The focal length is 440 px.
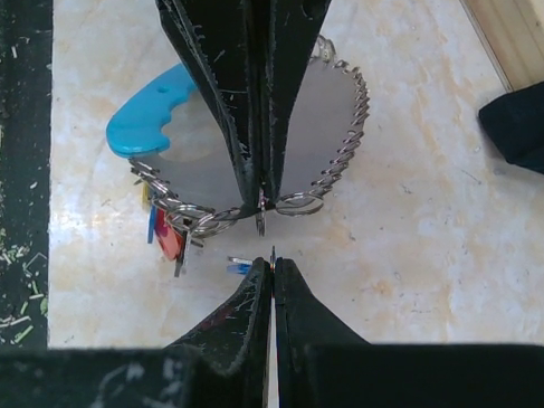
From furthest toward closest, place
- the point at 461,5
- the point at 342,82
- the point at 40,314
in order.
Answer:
the point at 461,5, the point at 40,314, the point at 342,82

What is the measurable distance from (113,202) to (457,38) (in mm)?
276

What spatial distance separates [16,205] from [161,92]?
4.47 inches

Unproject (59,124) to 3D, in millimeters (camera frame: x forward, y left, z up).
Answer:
(262, 125, 47)

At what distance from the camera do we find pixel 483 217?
319 mm

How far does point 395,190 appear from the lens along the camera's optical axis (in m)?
0.305

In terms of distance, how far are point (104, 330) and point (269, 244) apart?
110 mm

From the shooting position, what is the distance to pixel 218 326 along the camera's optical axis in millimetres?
90

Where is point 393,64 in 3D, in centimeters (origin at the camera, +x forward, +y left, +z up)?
(31.5, -8.9, 10.1)

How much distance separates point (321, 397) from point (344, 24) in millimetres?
312

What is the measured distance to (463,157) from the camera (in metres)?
0.320

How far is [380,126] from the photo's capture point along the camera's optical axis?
0.308 m

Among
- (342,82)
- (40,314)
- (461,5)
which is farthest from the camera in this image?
(461,5)

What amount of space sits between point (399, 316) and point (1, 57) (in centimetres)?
30.5

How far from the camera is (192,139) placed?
278 millimetres

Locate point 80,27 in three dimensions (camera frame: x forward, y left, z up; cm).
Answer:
(27.0, 11.6, 10.8)

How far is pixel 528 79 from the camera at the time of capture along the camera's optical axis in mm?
310

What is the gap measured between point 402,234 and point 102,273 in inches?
7.75

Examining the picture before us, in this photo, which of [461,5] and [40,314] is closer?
[40,314]

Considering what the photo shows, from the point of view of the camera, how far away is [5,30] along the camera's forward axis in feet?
0.906

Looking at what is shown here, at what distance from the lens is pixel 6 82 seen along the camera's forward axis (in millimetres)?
273

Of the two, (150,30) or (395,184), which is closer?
(150,30)

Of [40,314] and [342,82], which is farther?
[40,314]
